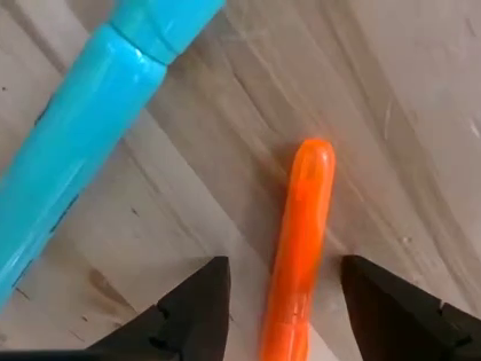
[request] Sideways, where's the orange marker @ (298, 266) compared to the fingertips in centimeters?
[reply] About 0.1 cm right, I think.
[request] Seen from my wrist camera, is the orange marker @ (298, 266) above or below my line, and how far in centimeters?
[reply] Go 0.5 cm up.
